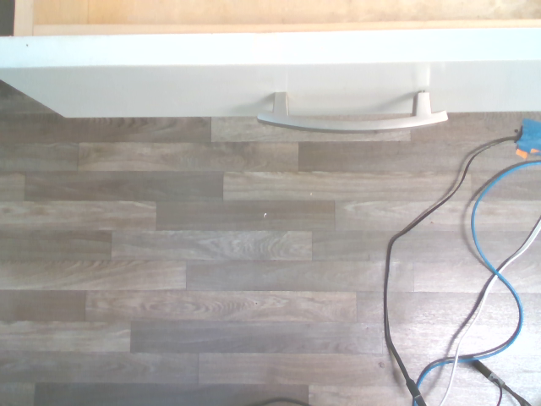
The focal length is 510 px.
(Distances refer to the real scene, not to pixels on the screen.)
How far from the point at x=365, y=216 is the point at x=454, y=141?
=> 25.4 centimetres.
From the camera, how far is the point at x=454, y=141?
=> 113.3 centimetres.
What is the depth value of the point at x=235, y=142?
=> 115.0 centimetres.
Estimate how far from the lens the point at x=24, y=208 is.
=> 115.8 centimetres.
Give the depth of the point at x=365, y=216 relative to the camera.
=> 112.9 centimetres.
